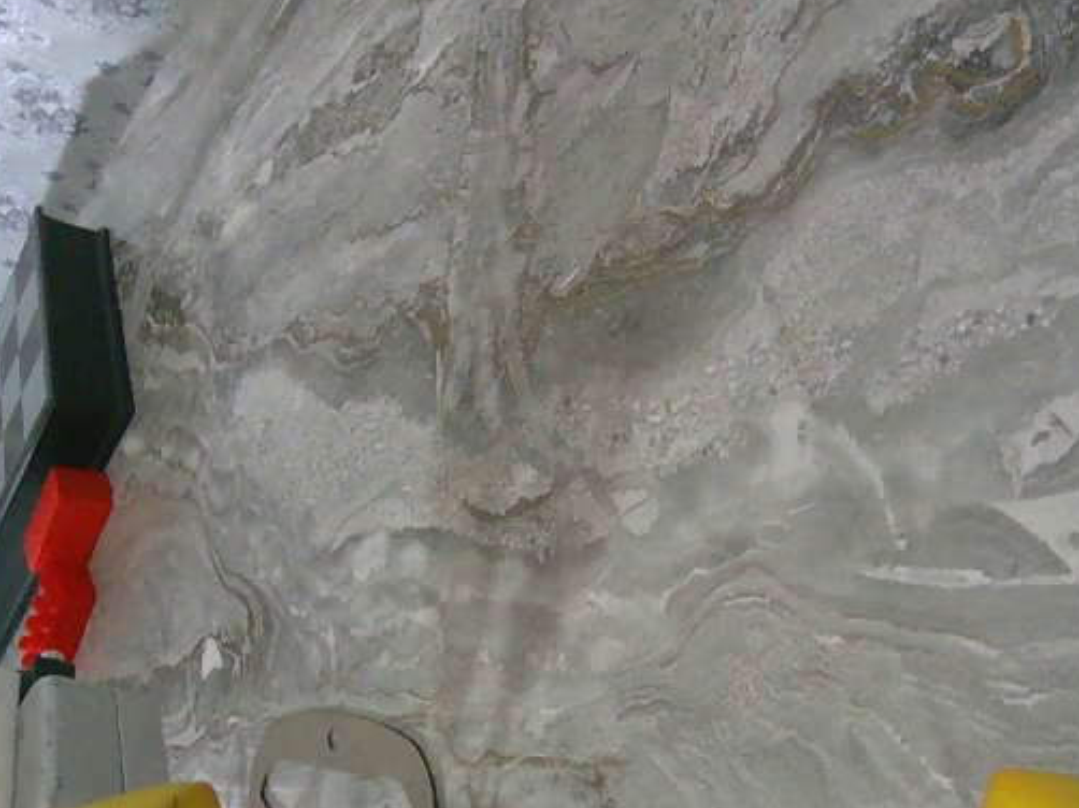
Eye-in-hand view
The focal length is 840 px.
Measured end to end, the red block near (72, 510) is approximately 6.2 centimeters.
